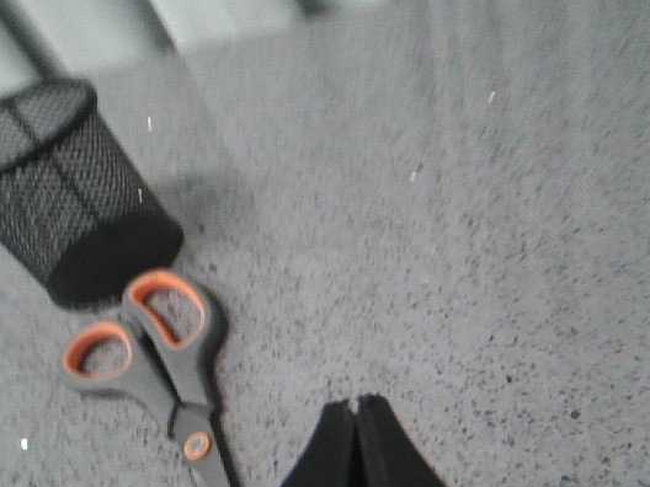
<question>would 9.1 centimetres of forward travel leave the gripper short of the scissors handle at (x=186, y=356)
True or false?</question>
<answer>True</answer>
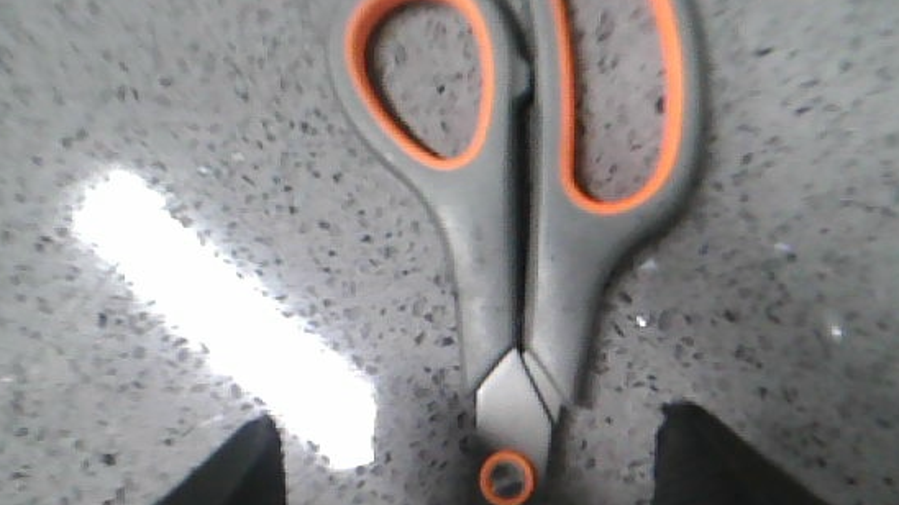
<question>would 10 centimetres of forward travel leave the gripper short of the scissors handle at (x=583, y=233)
True or false?</question>
<answer>False</answer>
